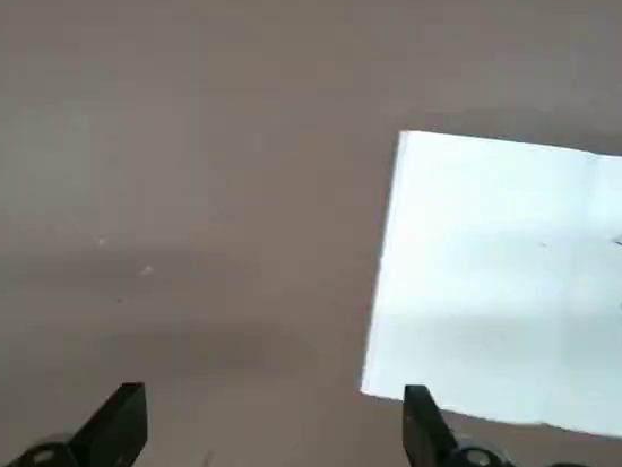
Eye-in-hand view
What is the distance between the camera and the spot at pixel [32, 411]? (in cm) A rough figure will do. It's 38 cm away.
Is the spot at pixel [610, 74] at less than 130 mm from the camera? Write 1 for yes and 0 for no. 0
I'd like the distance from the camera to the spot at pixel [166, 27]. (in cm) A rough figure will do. Roughly 34 cm.
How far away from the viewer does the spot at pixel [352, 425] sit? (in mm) Approximately 360 mm.
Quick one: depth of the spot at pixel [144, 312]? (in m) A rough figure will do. It's 0.36 m away.
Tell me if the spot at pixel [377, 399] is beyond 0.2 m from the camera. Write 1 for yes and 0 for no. 1
